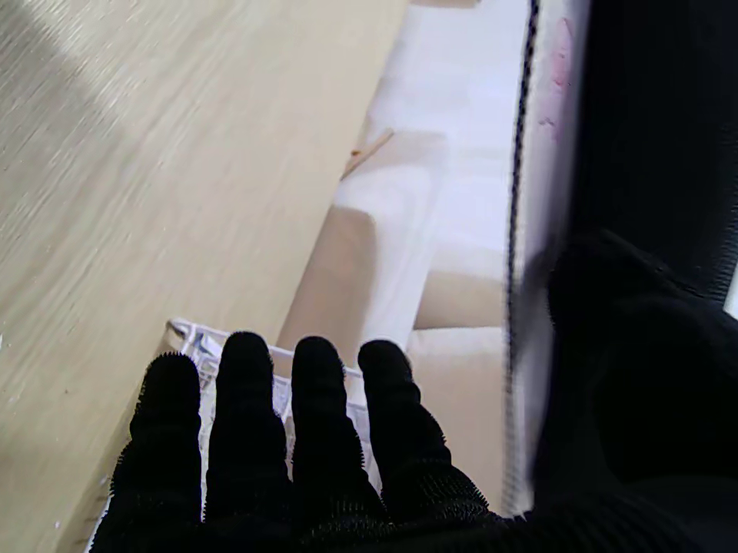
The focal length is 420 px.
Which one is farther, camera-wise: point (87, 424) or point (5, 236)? Point (87, 424).
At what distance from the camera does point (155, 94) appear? 0.226 m.
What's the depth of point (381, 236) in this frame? 0.610 m.
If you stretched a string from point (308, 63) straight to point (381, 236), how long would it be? 0.263 m.
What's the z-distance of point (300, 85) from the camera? 0.406 m.
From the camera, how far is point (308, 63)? 0.409 m.
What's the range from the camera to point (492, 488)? 0.465 m.
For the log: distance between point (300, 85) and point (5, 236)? 0.305 m.
